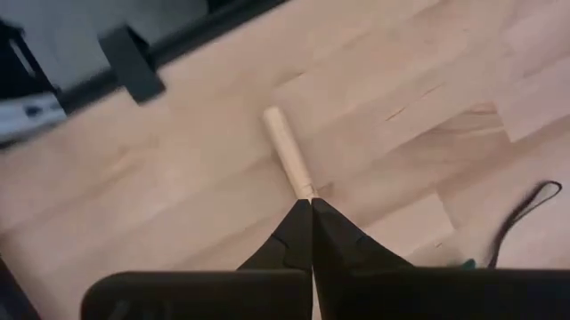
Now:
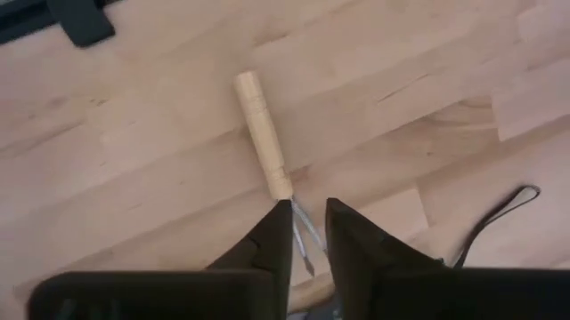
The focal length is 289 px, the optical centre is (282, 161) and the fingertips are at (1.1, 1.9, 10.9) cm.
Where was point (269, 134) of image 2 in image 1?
[296, 156]
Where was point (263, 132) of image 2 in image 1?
[290, 156]
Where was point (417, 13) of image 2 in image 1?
[413, 42]
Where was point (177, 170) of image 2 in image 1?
[221, 195]
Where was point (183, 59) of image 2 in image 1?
[219, 103]
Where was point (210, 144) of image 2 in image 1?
[247, 171]
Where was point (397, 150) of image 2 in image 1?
[413, 160]
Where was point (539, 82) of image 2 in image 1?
[538, 85]
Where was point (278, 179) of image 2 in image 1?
[307, 194]
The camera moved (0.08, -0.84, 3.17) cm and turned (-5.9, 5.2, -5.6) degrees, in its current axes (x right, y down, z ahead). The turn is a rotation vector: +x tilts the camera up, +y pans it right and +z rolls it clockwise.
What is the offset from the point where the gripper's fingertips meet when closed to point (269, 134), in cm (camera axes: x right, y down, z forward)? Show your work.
Same point in image 1: (296, 156)
Lens distortion: small
Without the rotation = (296, 156) rotated by (5.9, -5.2, 5.6) degrees = (272, 126)
Disparity in y = 126 − 134 = -8 px, too small to triangulate
Depth by eye ≈ 19.7 cm
Right of the camera = (x − centre x) × depth / focal length = (269 − 282) × 19.7 / 289 = -0.9 cm
Down from the camera = (y − centre y) × depth / focal length = (134 − 161) × 19.7 / 289 = -1.8 cm
Offset = (right, down, depth) − fingertips = (-0.9, -1.8, 19.7) − (1.1, 1.9, 10.9) = (-2.0, -3.7, 8.8) cm
Would closing now pinch that exact spot? no
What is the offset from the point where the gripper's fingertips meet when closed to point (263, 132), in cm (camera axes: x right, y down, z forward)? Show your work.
Same point in image 1: (290, 156)
Lens distortion: small
Without the rotation = (290, 156) rotated by (5.9, -5.2, 5.6) degrees = (266, 126)
Disparity in y = 126 − 132 = -6 px, too small to triangulate
Depth by eye ≈ 19.5 cm
Right of the camera = (x − centre x) × depth / focal length = (263 − 282) × 19.5 / 289 = -1.3 cm
Down from the camera = (y − centre y) × depth / focal length = (132 − 161) × 19.5 / 289 = -2.0 cm
Offset = (right, down, depth) − fingertips = (-1.3, -2.0, 19.5) − (1.1, 1.9, 10.9) = (-2.4, -3.9, 8.6) cm
Would closing now pinch that exact spot? no
